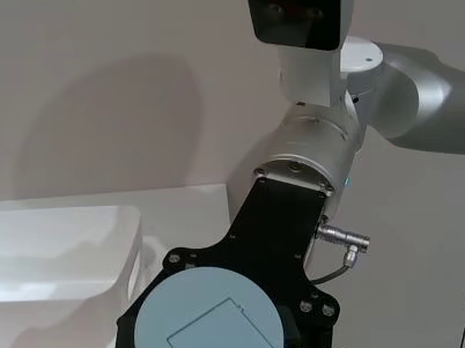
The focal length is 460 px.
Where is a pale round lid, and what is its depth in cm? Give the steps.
Position in the image: (209, 328)
Edges: (135, 345), (282, 345)
Apparent size = 282 - 135 = 147 px
Real size ≈ 5.0 cm
Distance = focal length × real size / apparent size = 460 × 5.0 / 147 = 15.6 cm
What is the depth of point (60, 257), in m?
0.64
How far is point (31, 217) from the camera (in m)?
0.62
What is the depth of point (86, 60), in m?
0.82
